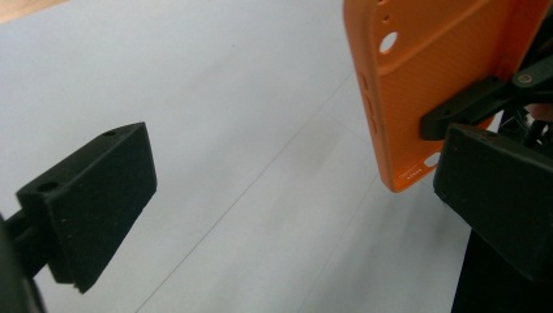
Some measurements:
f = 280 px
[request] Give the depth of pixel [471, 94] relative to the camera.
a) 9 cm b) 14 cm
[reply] b) 14 cm
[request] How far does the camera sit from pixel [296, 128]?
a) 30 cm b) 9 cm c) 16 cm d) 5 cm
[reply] a) 30 cm
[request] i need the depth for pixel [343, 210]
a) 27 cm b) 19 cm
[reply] a) 27 cm
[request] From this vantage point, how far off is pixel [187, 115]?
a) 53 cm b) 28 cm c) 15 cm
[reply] b) 28 cm
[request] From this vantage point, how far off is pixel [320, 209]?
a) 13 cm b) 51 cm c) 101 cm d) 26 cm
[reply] d) 26 cm
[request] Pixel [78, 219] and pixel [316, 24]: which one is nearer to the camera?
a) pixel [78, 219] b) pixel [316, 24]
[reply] a) pixel [78, 219]
